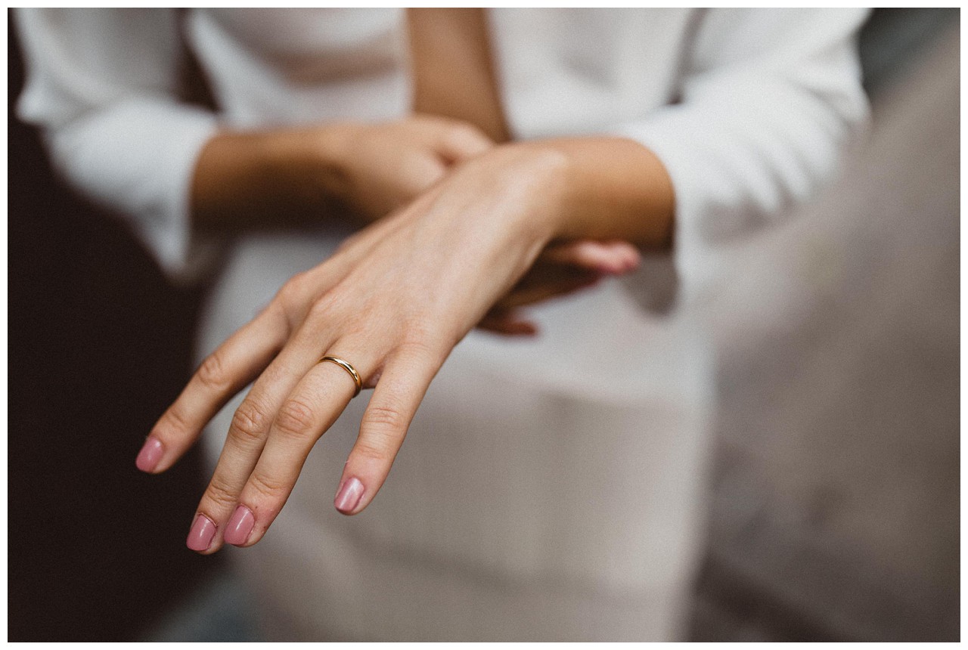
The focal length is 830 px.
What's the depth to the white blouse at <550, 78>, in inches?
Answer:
17.6 inches
